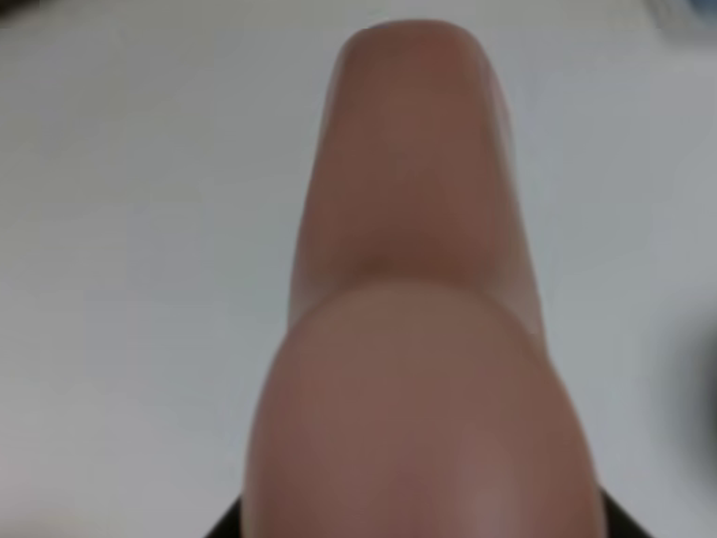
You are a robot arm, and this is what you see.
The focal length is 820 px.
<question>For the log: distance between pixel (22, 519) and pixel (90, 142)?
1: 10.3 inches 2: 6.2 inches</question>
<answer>2</answer>
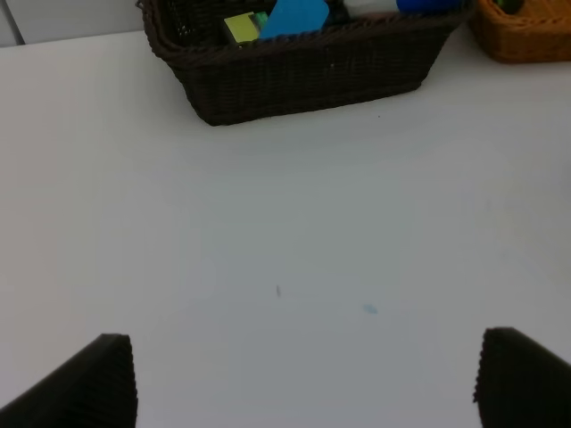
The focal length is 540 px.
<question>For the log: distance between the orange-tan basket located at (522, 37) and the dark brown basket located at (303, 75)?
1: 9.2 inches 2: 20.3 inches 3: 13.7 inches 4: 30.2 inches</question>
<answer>1</answer>
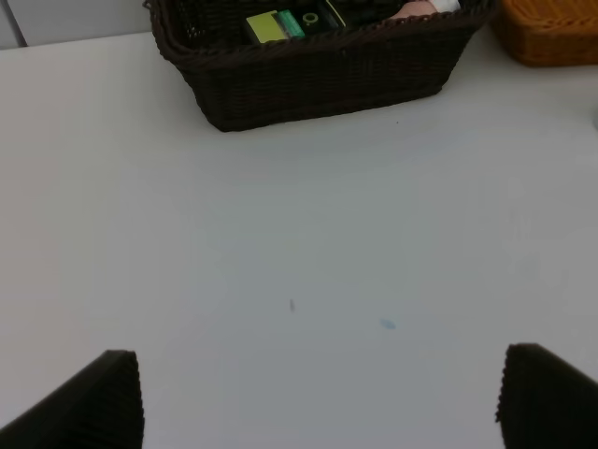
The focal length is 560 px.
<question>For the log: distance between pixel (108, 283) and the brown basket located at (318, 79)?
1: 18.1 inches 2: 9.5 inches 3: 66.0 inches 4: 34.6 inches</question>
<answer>2</answer>
